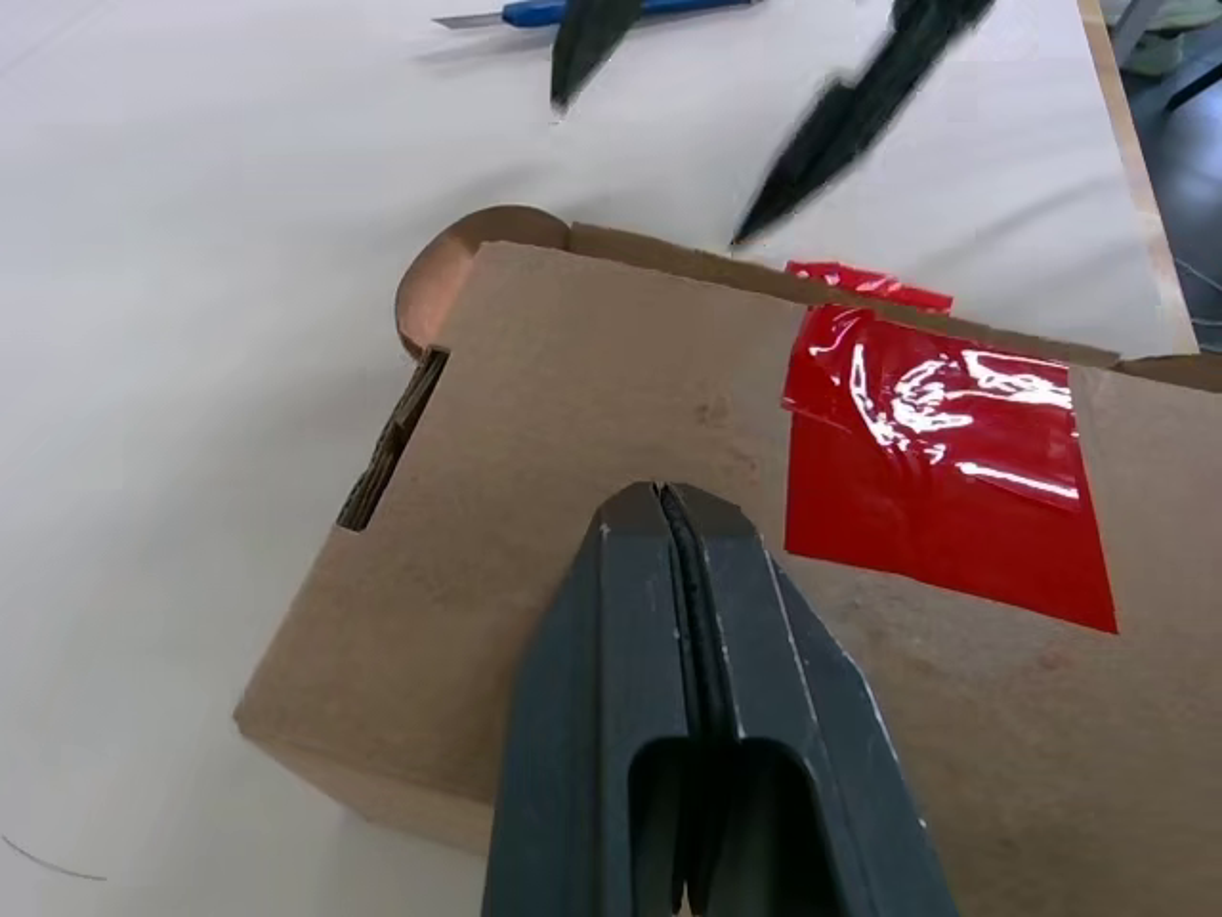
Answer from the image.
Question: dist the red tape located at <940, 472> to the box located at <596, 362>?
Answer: 5.4 cm.

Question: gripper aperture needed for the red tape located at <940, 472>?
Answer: 4.5 cm.

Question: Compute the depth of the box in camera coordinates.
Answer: 12.0 cm.

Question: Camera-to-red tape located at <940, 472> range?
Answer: 11.0 cm.

